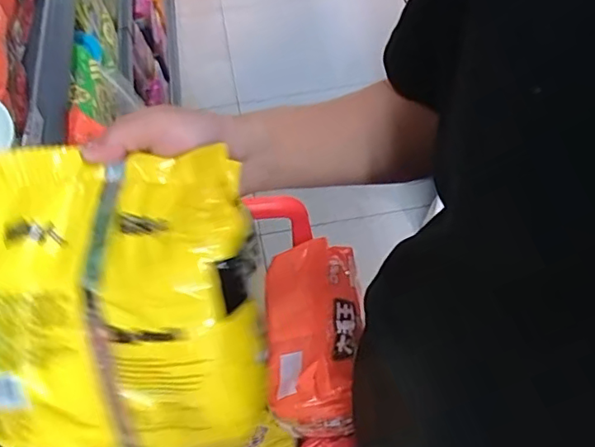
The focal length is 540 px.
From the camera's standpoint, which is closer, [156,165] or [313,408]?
[156,165]

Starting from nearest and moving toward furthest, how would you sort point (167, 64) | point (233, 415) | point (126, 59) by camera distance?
1. point (233, 415)
2. point (126, 59)
3. point (167, 64)

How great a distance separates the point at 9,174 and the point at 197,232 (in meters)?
0.148

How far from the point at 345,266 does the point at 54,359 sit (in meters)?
0.436

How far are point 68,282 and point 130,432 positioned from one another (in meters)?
0.112

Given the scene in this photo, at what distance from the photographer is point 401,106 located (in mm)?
423

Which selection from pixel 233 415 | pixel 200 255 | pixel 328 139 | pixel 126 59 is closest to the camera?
pixel 200 255

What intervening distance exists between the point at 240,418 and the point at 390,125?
244mm

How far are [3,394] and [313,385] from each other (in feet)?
1.162

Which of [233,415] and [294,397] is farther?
[294,397]

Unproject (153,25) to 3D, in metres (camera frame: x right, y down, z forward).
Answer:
(-0.465, -0.642, 1.769)

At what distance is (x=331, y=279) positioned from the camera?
2.328 feet

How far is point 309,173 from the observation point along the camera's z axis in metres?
0.424

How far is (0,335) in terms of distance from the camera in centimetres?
34.9

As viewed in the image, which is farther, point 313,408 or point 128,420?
point 313,408

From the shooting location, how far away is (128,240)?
34.3cm

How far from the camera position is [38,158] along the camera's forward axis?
1.229 ft

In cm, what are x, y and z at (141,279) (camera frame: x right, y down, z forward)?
(-9.5, 3.4, 33.2)

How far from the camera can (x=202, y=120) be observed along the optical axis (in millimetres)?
380

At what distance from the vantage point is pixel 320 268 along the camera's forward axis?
0.717m

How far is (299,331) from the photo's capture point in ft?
2.225

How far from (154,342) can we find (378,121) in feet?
0.763

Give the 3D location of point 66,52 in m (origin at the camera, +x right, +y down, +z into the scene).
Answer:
(-0.436, -0.322, 1.031)
